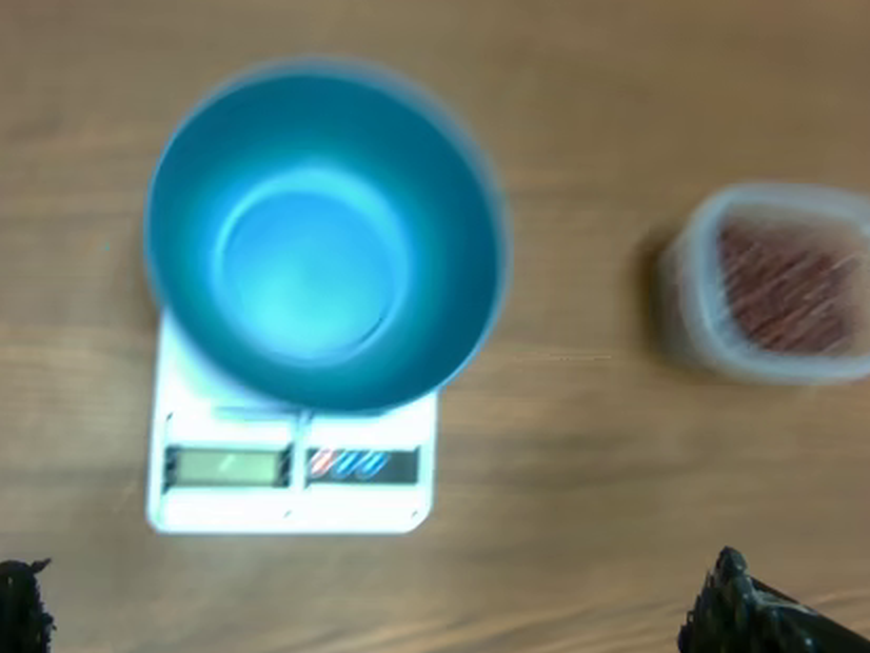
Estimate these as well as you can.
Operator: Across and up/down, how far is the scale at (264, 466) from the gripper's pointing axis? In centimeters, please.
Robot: left by 6.3cm; down by 14.0cm
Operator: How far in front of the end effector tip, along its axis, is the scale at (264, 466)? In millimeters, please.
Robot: 235mm
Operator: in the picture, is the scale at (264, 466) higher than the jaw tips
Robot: yes
